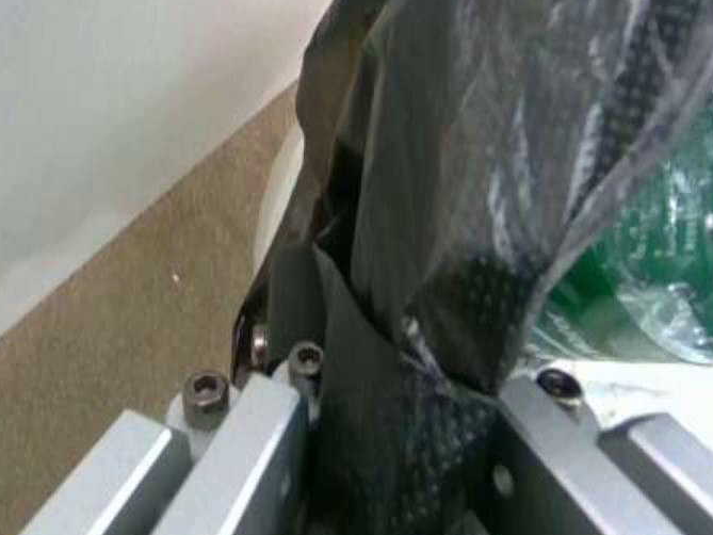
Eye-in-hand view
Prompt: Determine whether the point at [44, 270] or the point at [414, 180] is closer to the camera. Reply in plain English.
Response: Of the point at [44, 270] and the point at [414, 180], the shallower in depth is the point at [414, 180].

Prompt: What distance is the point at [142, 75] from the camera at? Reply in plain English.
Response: In this image, the depth of the point at [142, 75] is roughly 0.251 metres.

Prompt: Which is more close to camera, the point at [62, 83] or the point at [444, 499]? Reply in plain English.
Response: Weighing the point at [62, 83] against the point at [444, 499] for camera distance, the nearer is the point at [444, 499].

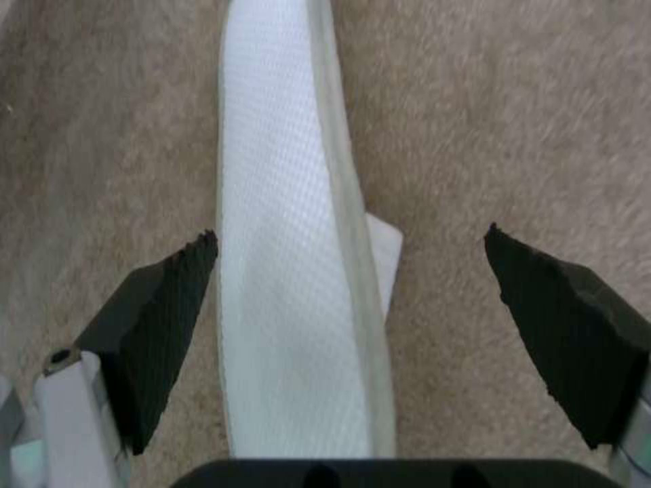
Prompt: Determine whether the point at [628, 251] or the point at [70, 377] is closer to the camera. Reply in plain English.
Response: Of the point at [628, 251] and the point at [70, 377], the shallower in depth is the point at [70, 377].

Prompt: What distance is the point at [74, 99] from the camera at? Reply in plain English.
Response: In this image, the depth of the point at [74, 99] is roughly 0.263 metres.

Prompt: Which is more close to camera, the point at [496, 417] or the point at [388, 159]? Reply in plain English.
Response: Weighing the point at [496, 417] against the point at [388, 159] for camera distance, the nearer is the point at [496, 417].

